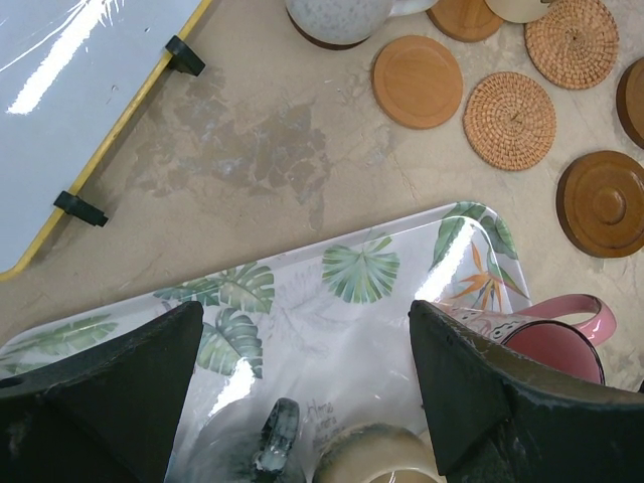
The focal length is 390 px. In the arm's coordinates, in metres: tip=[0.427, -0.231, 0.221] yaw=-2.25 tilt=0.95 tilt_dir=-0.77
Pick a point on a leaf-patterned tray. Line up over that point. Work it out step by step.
Leaf-patterned tray: at (305, 324)
Spot straight below the gripper: (287, 298)
Gap right in the picture ~ 0.015 m
Gap up in the picture ~ -0.022 m
Picture right, in the arm's axes = (cos(yaw), sin(yaw)) = (cos(-2.25), sin(-2.25)) = (-0.628, -0.778)
Picture up, in the arm's axes = (-sin(yaw), cos(yaw)) = (0.778, -0.628)
Move = gap right * picture right + gap up * picture up = 0.015 * (-0.628, -0.778) + (-0.022) * (0.778, -0.628) = (-0.027, 0.002) m
Target = tip + move = (0.427, -0.231) + (-0.027, 0.002) = (0.400, -0.229) m
Length of the move = sqrt((-0.027)**2 + 0.002**2) = 0.027 m
Lined up before moving (within 0.02 m)? 0.027 >= 0.02, so no
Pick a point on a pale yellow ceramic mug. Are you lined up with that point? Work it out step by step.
Pale yellow ceramic mug: at (369, 453)
Spot straight below the gripper: (287, 298)
Gap right in the picture ~ 0.055 m
Gap up in the picture ~ -0.105 m
Picture right, in the arm's axes = (cos(yaw), sin(yaw)) = (cos(-2.25), sin(-2.25)) = (-0.628, -0.778)
Picture up, in the arm's axes = (-sin(yaw), cos(yaw)) = (0.778, -0.628)
Move = gap right * picture right + gap up * picture up = 0.055 * (-0.628, -0.778) + (-0.105) * (0.778, -0.628) = (-0.116, 0.023) m
Target = tip + move = (0.427, -0.231) + (-0.116, 0.023) = (0.311, -0.208) m
Length of the move = sqrt((-0.116)**2 + 0.023**2) = 0.118 m
Lined up (within 0.02 m)? 0.118 >= 0.02, so no
